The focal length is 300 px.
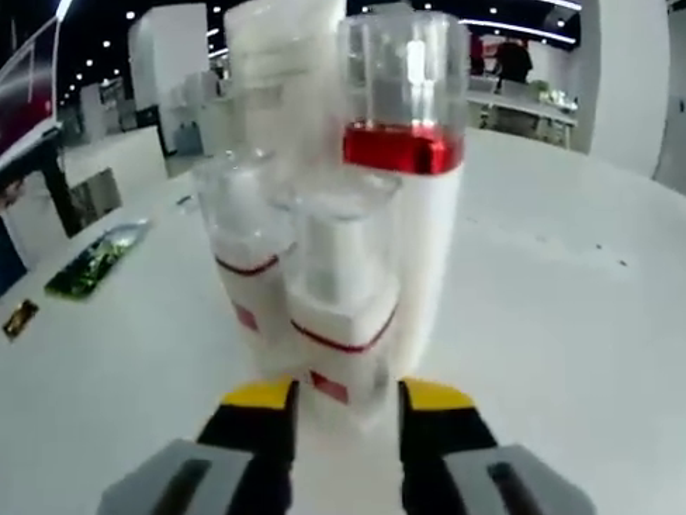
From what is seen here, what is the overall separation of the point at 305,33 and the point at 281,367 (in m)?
0.150

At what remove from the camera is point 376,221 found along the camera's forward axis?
7.8 centimetres

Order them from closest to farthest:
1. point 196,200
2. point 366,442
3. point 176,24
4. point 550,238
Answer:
1. point 366,442
2. point 550,238
3. point 196,200
4. point 176,24

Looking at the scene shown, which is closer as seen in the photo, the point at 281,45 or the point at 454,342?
the point at 281,45

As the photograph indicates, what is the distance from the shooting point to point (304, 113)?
0.321 ft

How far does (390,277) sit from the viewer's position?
0.094m

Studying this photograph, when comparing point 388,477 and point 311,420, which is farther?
point 311,420

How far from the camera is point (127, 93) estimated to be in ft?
11.638

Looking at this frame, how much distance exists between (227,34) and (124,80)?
5910 millimetres

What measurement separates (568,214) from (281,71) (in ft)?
1.262

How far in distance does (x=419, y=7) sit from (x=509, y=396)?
20.173ft

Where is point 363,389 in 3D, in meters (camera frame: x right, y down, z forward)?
(0.007, 0.049, 0.102)

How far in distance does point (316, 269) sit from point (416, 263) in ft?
0.116

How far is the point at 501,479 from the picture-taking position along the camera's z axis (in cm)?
4.5

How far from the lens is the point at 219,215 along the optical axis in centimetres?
10.1

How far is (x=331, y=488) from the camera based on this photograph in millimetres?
105

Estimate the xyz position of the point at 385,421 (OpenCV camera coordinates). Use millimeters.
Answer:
(22, 84, 134)

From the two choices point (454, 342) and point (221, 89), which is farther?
point (221, 89)

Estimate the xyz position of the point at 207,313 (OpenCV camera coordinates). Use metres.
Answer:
(-0.102, 0.042, 0.202)

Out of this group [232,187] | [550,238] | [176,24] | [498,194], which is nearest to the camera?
[232,187]

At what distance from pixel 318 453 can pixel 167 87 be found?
4.763 m

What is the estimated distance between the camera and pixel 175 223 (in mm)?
327

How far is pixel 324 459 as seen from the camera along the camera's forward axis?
0.389ft
